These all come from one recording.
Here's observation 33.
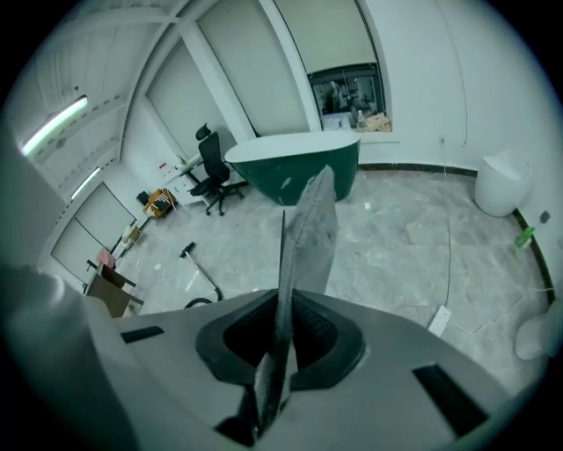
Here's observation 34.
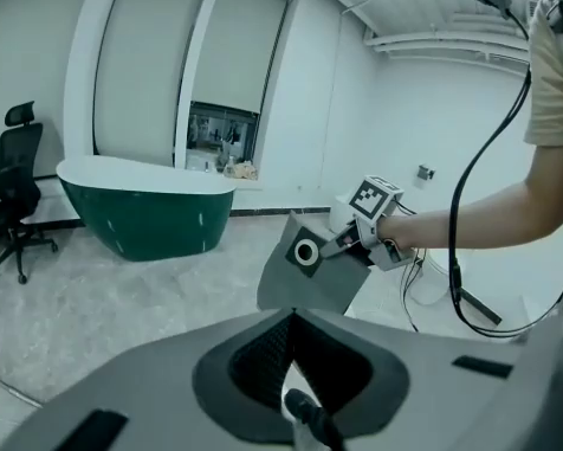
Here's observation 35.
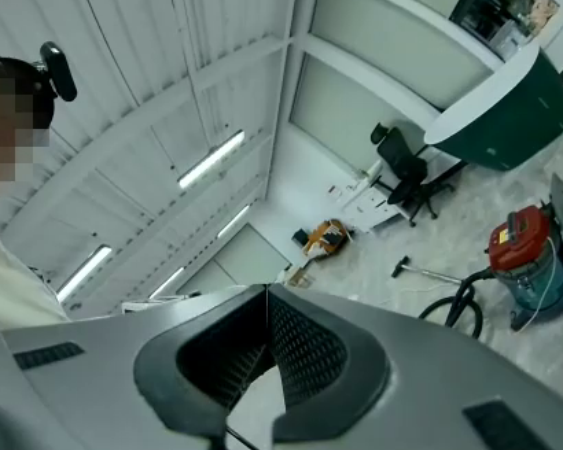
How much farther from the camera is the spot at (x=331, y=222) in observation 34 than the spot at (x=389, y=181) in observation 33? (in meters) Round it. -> 1.0
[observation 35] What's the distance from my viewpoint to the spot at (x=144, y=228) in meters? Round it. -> 3.1
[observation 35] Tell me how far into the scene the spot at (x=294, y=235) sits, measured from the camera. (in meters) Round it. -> 6.1
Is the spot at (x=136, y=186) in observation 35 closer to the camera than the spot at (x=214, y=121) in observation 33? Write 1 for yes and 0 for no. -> 0
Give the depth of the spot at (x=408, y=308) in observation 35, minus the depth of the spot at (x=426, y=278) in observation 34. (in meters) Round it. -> 0.3
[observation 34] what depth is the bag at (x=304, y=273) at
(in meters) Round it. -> 0.4
